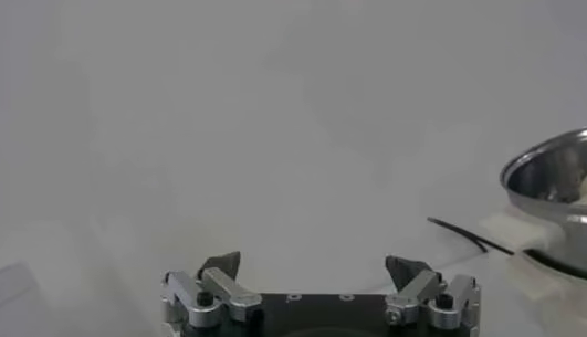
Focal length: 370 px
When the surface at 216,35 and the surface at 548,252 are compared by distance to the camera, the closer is the surface at 548,252.
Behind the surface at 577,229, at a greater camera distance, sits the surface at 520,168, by 14cm.
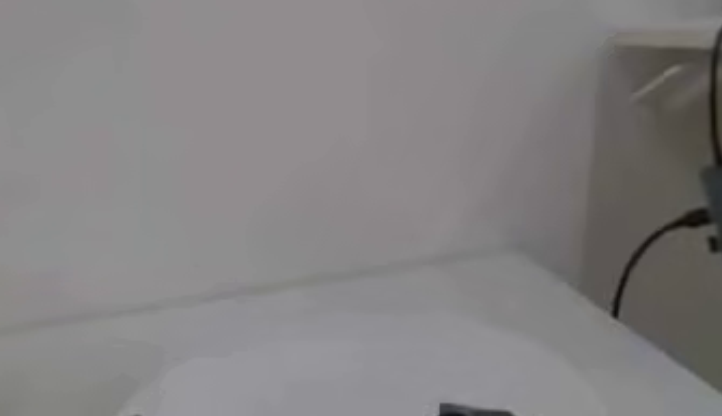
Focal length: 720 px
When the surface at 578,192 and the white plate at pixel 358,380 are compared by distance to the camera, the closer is the white plate at pixel 358,380.
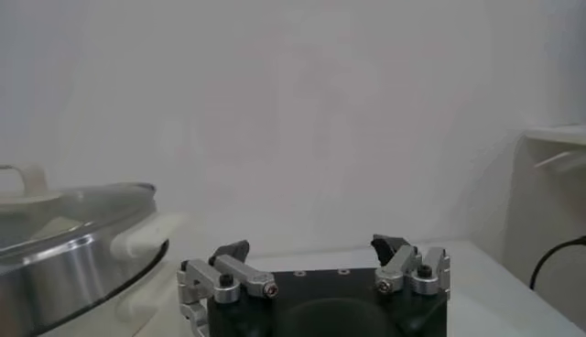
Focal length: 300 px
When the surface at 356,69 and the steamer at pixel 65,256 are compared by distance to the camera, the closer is the steamer at pixel 65,256.
